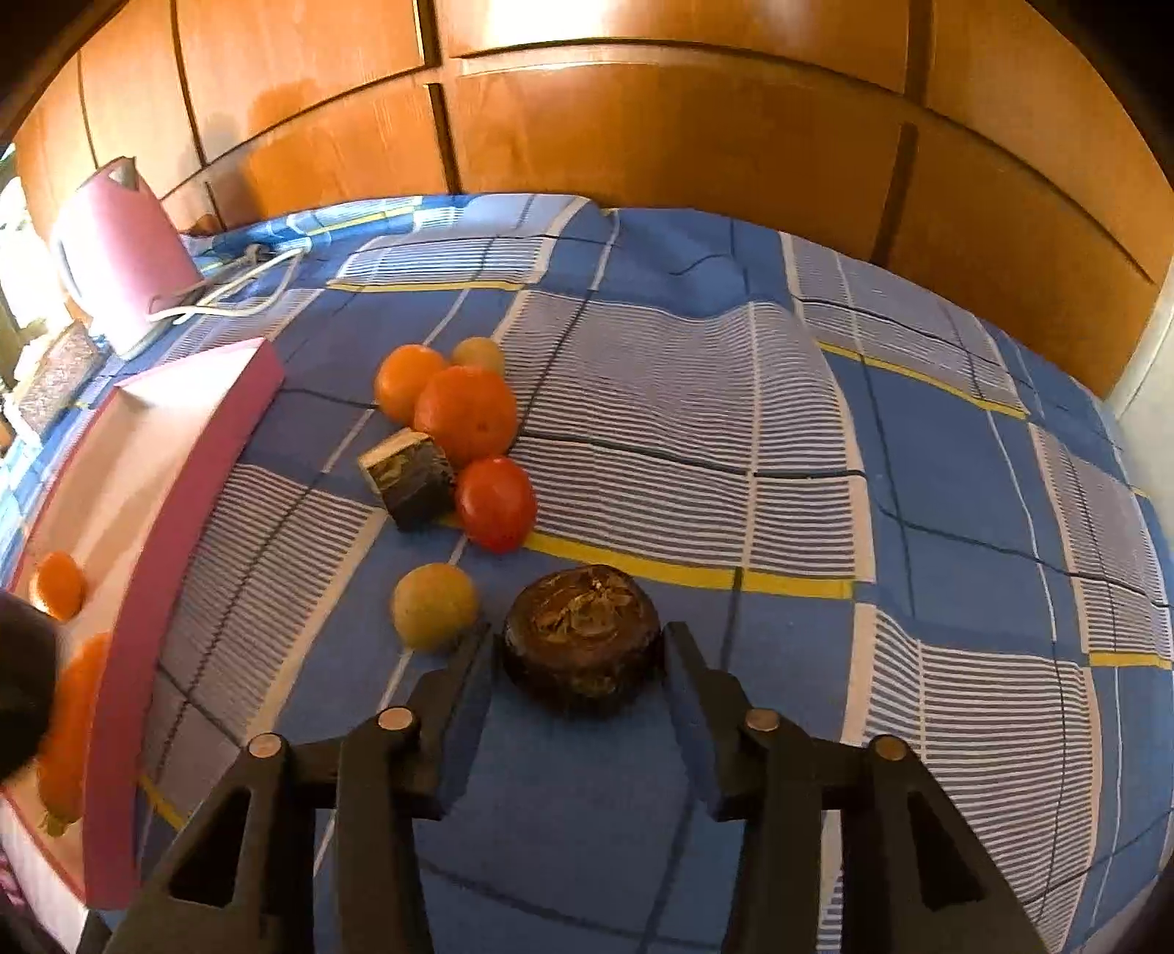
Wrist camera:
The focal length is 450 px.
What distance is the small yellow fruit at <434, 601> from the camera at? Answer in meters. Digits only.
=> 0.120
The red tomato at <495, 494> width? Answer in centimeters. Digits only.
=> 2.5
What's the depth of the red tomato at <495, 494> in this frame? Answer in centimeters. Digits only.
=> 13.7
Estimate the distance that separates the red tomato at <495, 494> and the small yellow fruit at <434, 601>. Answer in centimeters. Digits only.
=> 3.8
